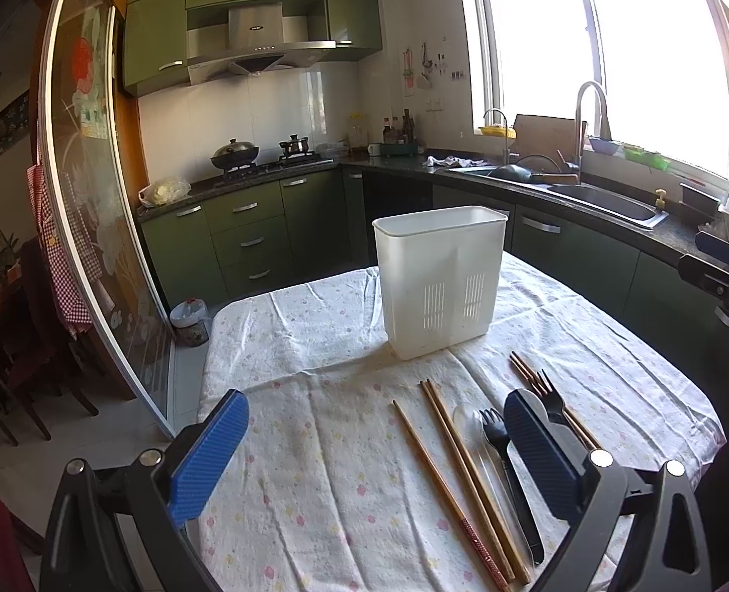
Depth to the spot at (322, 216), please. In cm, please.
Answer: Estimated at 193 cm.
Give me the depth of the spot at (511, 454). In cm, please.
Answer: Around 23 cm.
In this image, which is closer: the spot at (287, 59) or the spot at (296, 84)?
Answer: The spot at (287, 59) is nearer the lens.
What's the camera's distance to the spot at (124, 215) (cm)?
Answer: Somewhere near 121 cm.
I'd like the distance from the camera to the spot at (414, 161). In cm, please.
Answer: I'd estimate 150 cm.
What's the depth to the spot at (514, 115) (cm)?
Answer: Maybe 132 cm.
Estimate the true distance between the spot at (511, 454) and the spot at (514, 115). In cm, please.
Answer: About 170 cm, straight-line.
